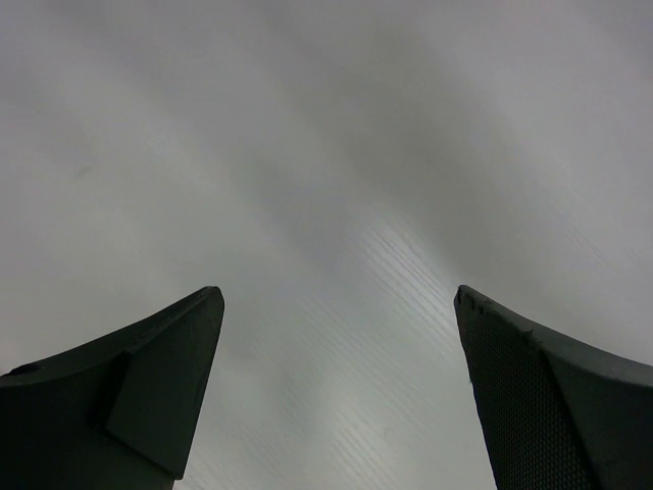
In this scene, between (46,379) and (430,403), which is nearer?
(46,379)

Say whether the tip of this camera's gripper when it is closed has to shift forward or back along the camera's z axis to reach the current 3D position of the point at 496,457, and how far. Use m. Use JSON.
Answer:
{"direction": "back", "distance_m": 0.038}

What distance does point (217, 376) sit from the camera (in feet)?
0.903

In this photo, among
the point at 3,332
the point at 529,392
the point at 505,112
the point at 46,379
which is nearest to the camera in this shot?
the point at 46,379

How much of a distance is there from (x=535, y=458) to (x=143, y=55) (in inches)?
13.91

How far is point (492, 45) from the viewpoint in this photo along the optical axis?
332 mm

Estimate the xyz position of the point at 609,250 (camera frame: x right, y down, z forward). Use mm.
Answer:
(219, 4, 310)

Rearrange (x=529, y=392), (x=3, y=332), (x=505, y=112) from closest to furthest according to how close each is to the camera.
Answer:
(x=529, y=392), (x=3, y=332), (x=505, y=112)

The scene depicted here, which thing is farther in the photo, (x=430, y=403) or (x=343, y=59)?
(x=343, y=59)

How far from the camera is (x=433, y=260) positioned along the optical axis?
0.299 m

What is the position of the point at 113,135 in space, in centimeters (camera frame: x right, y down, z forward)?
(-16.4, -8.3, 29.8)

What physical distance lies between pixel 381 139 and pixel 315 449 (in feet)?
0.761

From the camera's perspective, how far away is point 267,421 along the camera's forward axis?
0.273m

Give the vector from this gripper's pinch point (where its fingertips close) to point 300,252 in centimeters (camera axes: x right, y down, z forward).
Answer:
(-2.4, -1.4, 14.4)

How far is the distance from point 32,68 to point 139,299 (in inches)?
7.79

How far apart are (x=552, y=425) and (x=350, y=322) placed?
0.688 feet

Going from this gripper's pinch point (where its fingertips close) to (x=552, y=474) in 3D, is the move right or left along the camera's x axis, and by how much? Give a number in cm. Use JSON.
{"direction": "right", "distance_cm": 4.5}

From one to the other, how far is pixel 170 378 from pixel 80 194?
0.242 meters

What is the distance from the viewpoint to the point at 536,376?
8.7 cm

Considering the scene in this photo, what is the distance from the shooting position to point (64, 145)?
29.4 cm

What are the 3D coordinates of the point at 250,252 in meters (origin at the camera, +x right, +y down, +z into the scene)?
(-0.059, 0.005, 0.291)

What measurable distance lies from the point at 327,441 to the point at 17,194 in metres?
0.283

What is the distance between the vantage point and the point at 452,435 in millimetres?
280

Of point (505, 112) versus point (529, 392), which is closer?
point (529, 392)

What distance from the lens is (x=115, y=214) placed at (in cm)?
28.8

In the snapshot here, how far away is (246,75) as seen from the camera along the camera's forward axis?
0.312 m

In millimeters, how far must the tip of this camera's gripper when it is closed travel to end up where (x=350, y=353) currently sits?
147
